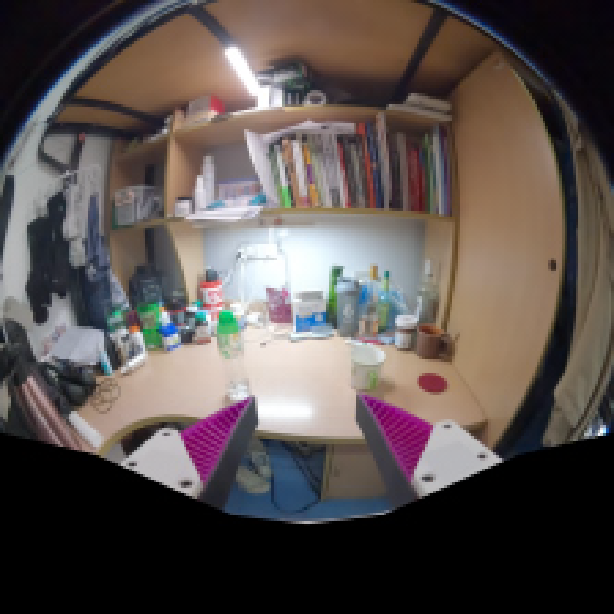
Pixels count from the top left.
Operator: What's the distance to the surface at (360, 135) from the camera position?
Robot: Approximately 60 centimetres.
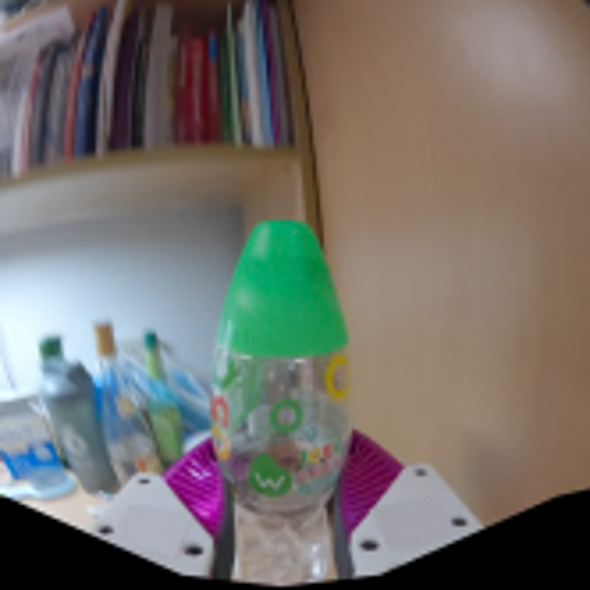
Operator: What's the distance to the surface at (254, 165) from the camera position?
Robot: Approximately 35 centimetres.
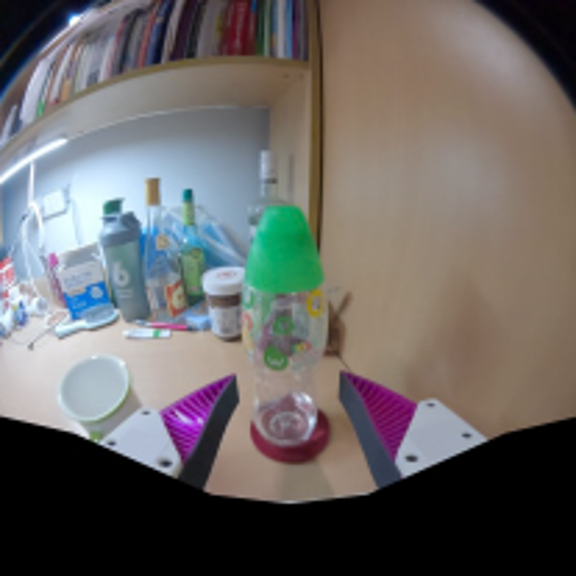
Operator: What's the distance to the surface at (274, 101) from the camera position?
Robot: Approximately 44 centimetres.
